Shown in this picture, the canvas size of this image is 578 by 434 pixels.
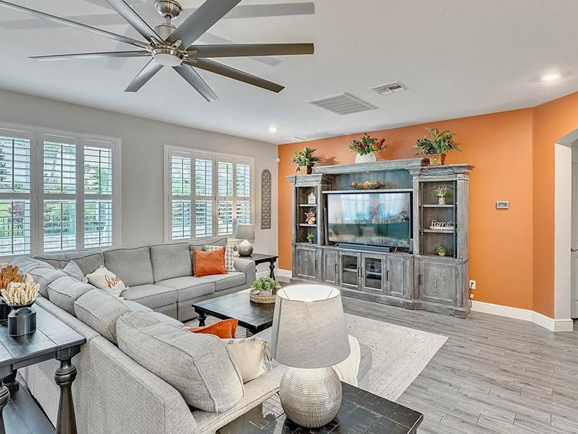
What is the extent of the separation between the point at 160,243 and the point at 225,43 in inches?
133

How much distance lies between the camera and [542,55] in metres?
2.81

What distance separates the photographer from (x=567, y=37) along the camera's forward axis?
252 cm

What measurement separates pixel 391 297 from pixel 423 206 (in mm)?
1462

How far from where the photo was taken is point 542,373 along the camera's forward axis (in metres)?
3.02

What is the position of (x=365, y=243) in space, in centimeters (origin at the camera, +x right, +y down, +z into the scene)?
(129, 45, 562)

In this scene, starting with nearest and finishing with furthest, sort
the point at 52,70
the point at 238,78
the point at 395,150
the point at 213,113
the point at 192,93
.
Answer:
1. the point at 238,78
2. the point at 52,70
3. the point at 192,93
4. the point at 213,113
5. the point at 395,150

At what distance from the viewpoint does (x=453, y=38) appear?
2.55 metres

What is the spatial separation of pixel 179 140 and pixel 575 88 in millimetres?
5199

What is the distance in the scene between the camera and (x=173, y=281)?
4389 mm

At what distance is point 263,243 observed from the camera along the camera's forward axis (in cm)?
683

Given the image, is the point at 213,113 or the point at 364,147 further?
the point at 364,147

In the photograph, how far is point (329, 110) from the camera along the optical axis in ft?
14.7

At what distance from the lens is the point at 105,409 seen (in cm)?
161

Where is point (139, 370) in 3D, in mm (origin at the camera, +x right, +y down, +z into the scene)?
(-640, 657, 1427)

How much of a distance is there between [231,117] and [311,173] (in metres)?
1.97

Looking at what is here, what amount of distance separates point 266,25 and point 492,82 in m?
2.54

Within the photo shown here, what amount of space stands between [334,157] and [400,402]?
15.1 ft

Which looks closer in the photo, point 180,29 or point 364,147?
point 180,29

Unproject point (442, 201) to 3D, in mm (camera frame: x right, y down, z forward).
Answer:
(2279, -234, 4922)

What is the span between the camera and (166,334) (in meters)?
1.54

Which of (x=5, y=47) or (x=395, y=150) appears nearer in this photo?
(x=5, y=47)

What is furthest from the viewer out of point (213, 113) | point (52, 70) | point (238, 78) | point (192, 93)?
point (213, 113)
